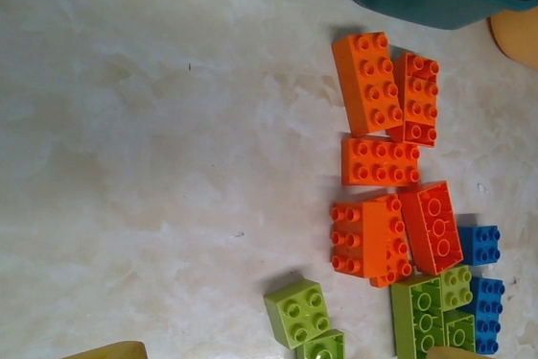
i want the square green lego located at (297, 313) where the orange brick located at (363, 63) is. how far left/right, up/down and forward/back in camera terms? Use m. 0.044 right, 0.157 up, 0.018 forward
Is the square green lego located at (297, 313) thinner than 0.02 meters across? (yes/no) No.
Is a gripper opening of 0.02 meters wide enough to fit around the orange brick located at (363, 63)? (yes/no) No.
